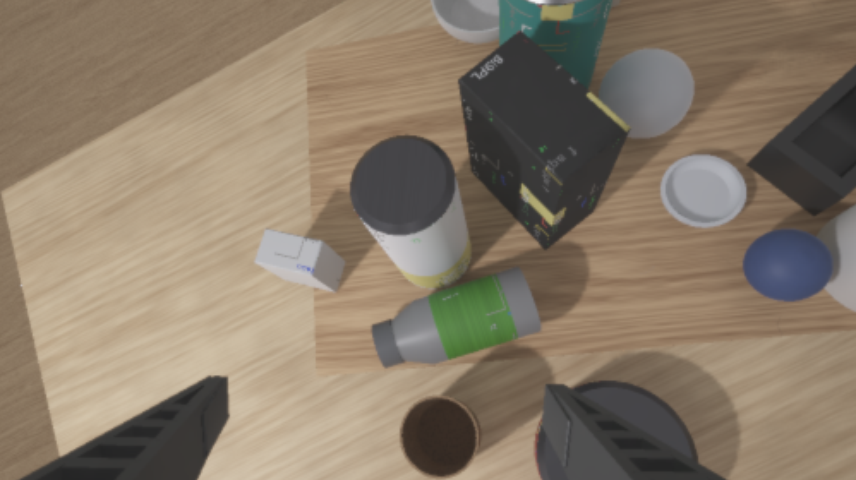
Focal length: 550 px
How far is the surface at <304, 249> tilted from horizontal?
0°
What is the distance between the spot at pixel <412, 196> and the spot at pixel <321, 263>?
117 millimeters
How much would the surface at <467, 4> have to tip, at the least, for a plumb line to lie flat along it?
89°
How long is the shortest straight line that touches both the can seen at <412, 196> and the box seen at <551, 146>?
33 millimeters
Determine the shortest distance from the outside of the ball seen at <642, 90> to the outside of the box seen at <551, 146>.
41 millimeters
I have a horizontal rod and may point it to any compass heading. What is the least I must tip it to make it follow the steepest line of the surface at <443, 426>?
0°
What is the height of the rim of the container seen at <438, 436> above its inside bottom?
51 millimeters
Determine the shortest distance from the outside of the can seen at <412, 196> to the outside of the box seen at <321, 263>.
39 millimeters
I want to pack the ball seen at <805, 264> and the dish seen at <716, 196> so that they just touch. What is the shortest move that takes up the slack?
20 millimeters
